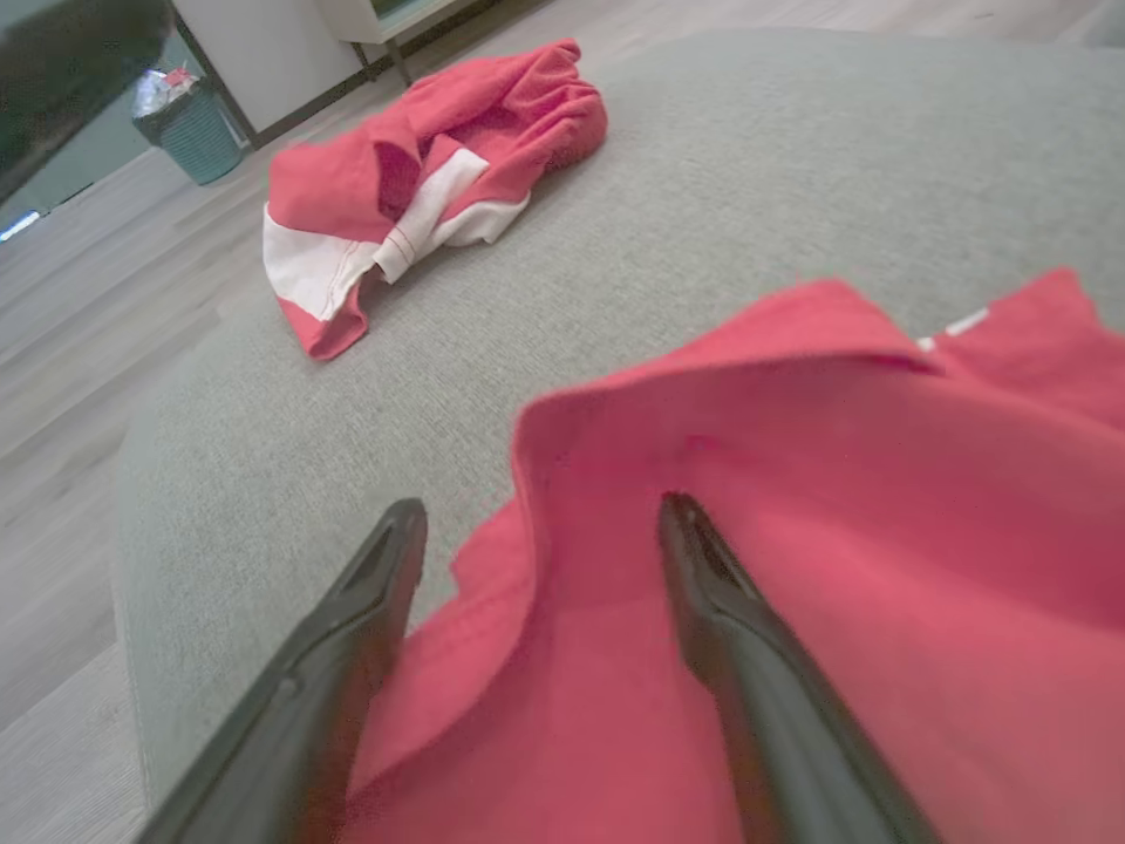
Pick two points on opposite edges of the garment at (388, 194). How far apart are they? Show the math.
True size ≈ 18.9 cm
Endpoints: (271, 280), (578, 57)
Apparent size = √((578 - 271)² + (280 - 57)²) = 379 px
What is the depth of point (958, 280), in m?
0.155
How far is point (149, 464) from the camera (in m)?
0.290
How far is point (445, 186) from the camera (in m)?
0.258
